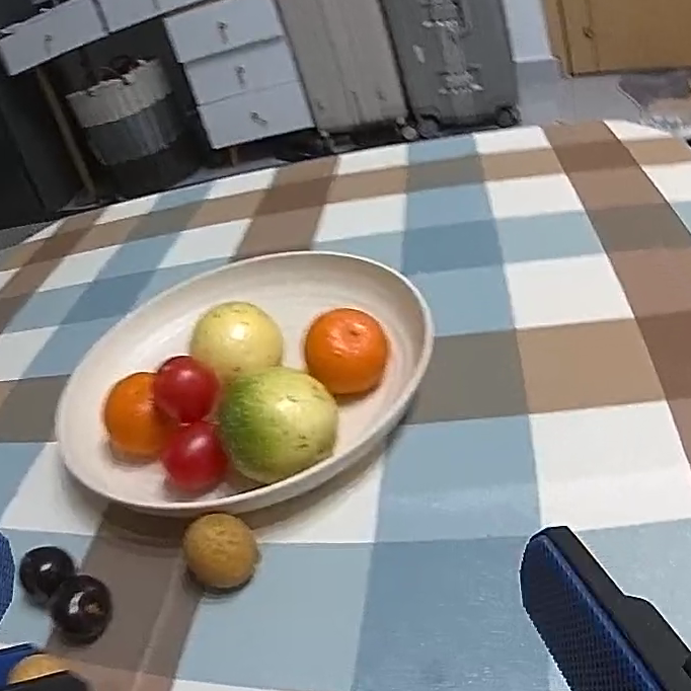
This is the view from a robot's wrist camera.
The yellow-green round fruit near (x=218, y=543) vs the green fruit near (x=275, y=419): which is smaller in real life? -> The yellow-green round fruit
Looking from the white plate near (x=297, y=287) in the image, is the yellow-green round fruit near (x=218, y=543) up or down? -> Down
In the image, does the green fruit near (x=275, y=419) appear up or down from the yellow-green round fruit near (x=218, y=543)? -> Up
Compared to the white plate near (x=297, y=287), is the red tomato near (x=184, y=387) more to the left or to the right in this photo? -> Left
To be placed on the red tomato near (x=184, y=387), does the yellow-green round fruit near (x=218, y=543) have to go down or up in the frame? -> Up
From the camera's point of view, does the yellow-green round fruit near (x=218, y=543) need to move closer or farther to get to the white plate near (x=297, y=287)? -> Farther
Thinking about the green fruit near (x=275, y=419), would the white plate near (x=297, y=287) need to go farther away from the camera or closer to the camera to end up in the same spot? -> Closer
